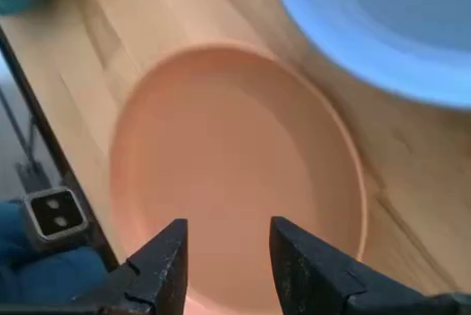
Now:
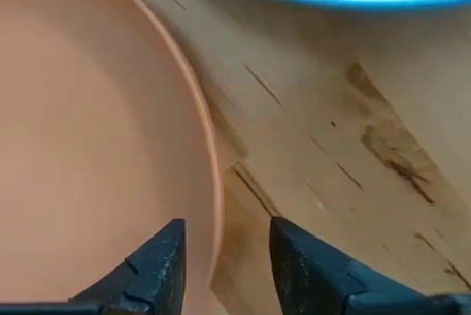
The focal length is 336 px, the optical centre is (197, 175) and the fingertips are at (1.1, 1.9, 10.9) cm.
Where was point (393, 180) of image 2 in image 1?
out of view
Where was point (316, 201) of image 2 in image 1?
[443, 226]
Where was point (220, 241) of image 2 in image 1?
[362, 248]
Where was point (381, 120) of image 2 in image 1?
out of view
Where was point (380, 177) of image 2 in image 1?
out of view
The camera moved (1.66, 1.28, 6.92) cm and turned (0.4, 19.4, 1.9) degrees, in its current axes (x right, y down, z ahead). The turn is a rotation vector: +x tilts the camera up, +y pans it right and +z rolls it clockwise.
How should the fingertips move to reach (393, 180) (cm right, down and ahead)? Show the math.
Match in image 1: out of view, so can't triangulate
Depth ≈ 10.7 cm
Right of the camera = (x − centre x) × depth / focal length = (393 − 197) × 10.7 / 336 = 6.2 cm
Down from the camera = (y − centre y) × depth / focal length = (180 − 175) × 10.7 / 336 = 0.2 cm
From the fingertips = (right, down, depth) − fingertips = (6.2, 0.2, 10.7) − (1.1, 1.9, 10.9) = (5.1, -1.7, -0.2) cm
Would closing now pinch that exact spot? no
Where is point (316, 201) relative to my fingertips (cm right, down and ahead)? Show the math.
Match in image 1: (443, 226)
Lens distortion: small, but there's too little parallax to triangulate reliably
Depth ≈ 11.5 cm
Right of the camera = (x − centre x) × depth / focal length = (316 − 197) × 11.5 / 336 = 4.1 cm
Down from the camera = (y − centre y) × depth / focal length = (201 − 175) × 11.5 / 336 = 0.9 cm
From the fingertips = (right, down, depth) − fingertips = (4.1, 0.9, 11.5) − (1.1, 1.9, 10.9) = (3.0, -1.0, 0.6) cm
Would closing now pinch that exact spot? maybe
